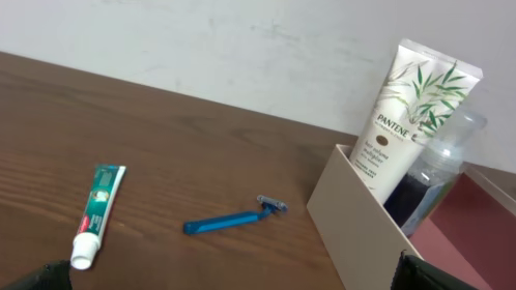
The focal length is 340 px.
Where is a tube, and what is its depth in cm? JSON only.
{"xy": [429, 83], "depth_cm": 28.2}
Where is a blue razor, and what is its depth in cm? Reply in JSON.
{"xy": [197, 227], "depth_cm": 33.2}
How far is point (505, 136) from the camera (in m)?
0.650
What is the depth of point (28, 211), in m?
0.307
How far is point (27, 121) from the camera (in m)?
0.425
